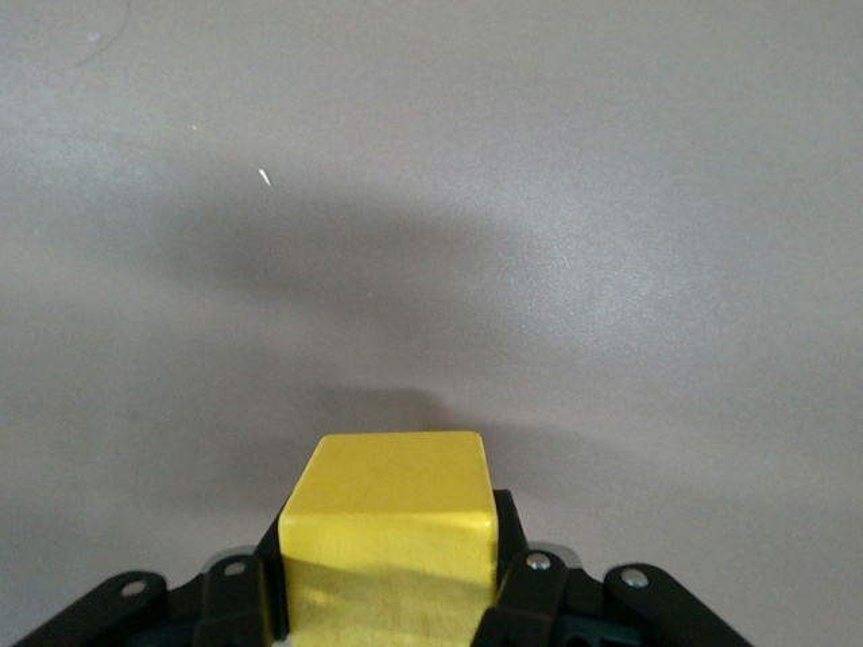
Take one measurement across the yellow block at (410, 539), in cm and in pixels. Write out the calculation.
Real span ≈ 4.9 cm
Endpoints: (281, 539), (496, 539)
Span in pixels = 496 - 281 = 215 px
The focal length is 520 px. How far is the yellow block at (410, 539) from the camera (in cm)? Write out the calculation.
Depth = focal length · real span / span in pixels = 520 · 4.9 / 215 = 11.9 cm
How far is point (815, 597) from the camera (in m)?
0.21
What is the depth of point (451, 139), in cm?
19.0
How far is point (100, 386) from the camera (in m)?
0.20
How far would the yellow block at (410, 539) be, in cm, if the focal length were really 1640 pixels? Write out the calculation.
Depth = focal length · real span / span in pixels = 1640 · 4.9 / 215 = 37.4 cm
